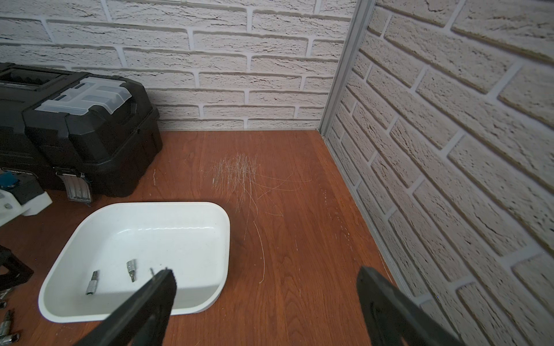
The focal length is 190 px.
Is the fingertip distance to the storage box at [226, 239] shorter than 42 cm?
yes
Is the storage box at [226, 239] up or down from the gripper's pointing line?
down
